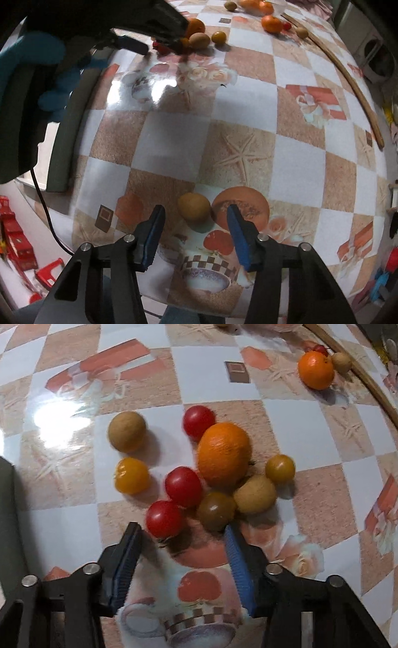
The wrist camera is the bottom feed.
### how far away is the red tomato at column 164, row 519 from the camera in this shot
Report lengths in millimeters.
Roughly 113 millimeters.

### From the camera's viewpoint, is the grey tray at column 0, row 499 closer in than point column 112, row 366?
Yep

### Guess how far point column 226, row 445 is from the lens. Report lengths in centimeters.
Estimated at 11 centimeters.

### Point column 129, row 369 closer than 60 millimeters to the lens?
Nope

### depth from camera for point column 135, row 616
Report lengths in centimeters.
About 11 centimeters.

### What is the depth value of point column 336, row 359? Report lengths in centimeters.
Close to 18 centimeters.

